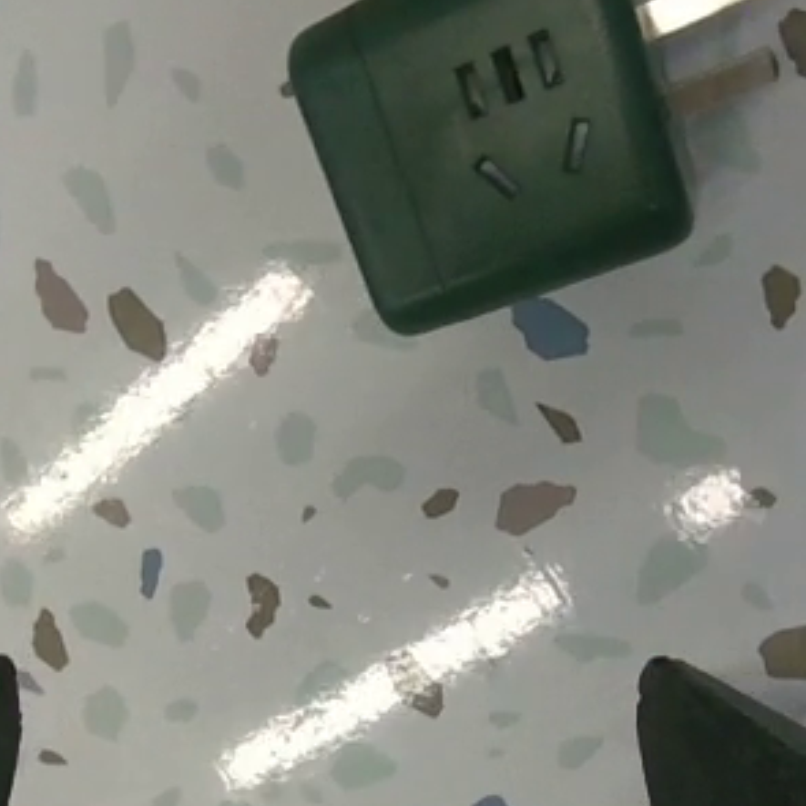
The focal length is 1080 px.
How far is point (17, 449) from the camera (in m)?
0.302
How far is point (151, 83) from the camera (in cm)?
24.9
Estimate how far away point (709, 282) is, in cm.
22.8
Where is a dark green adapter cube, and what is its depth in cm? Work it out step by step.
Pixel: (506, 116)
Opposite edges: (328, 183), (653, 61)
Apparent size = sqrt((653 - 328)^2 + (183 - 61)^2) = 347 px
Physical size: about 5.6 cm
Distance from the camera = focal length * physical size / apparent size = 1080 * 5.6 / 347 = 17.4 cm
